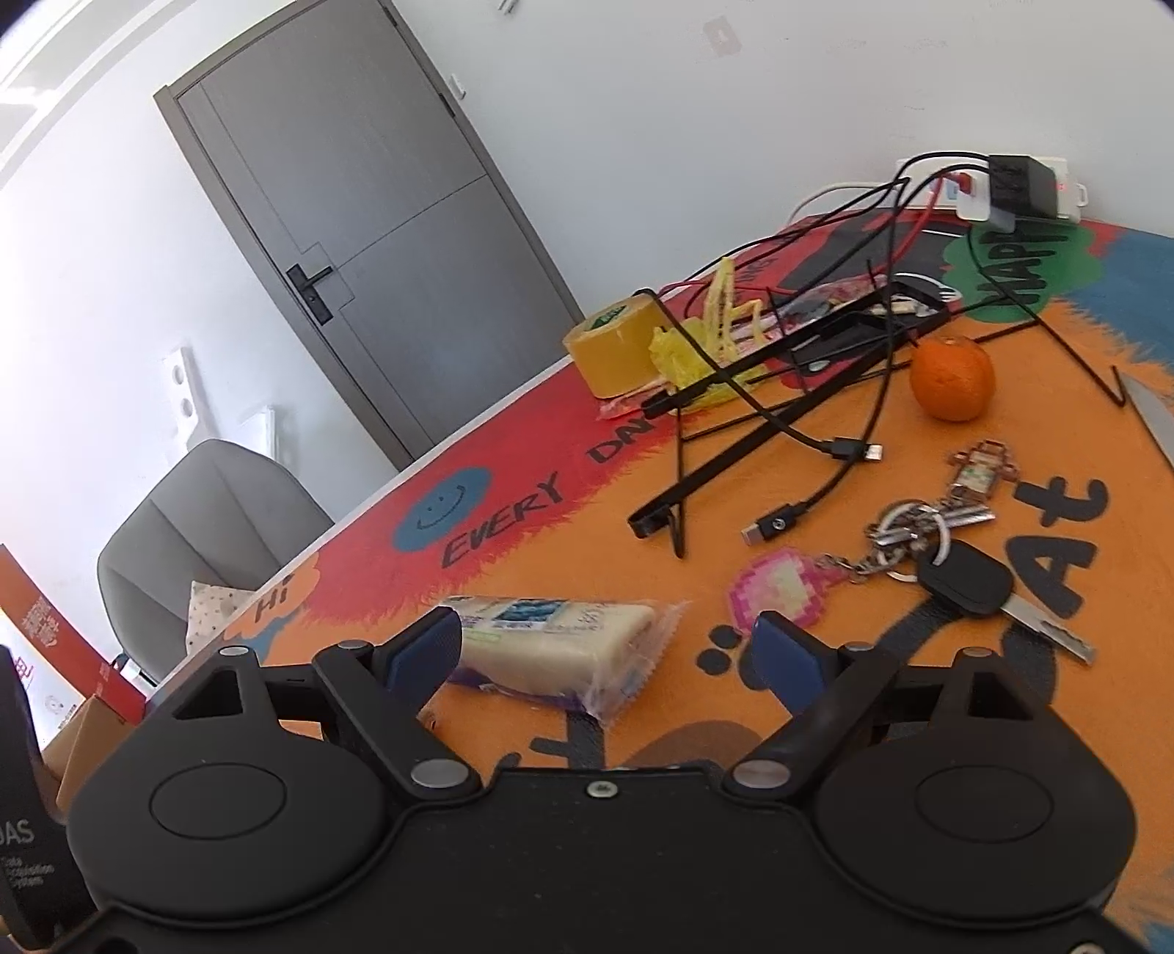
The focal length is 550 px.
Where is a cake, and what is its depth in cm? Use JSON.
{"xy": [558, 643], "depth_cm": 19.4}
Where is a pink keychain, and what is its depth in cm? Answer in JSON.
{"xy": [918, 558], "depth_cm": 16.8}
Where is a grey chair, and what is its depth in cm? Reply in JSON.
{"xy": [206, 529], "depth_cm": 80.7}
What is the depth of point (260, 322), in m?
1.507
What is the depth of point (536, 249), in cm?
178.5
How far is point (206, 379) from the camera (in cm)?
148.0
